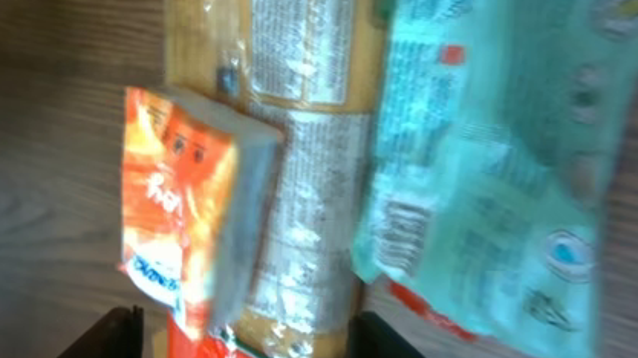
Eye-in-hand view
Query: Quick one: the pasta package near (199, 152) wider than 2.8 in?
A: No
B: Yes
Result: A
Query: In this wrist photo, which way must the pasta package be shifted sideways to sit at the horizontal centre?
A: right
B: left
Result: A
